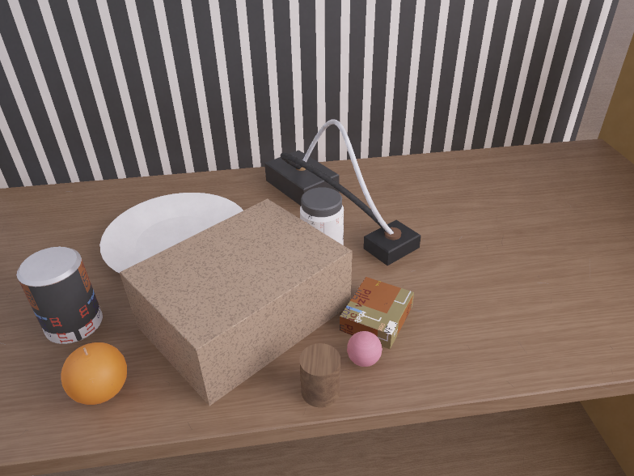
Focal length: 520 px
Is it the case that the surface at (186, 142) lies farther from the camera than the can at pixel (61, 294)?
Yes.
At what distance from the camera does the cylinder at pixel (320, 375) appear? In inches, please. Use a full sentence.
In camera coordinates, the cylinder at pixel (320, 375) has a depth of 22.3 in.
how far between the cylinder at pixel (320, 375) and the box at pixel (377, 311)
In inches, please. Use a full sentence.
Measured in 3D, the distance from the cylinder at pixel (320, 375) to the box at pixel (377, 311) is 5.8 in.
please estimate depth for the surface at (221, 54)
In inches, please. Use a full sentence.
The camera is separated from the surface at (221, 54) by 39.7 in.
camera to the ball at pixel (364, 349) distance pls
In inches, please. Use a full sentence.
The ball at pixel (364, 349) has a depth from the camera of 24.4 in.
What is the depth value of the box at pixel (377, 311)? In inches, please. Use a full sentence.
The box at pixel (377, 311) has a depth from the camera of 26.8 in.
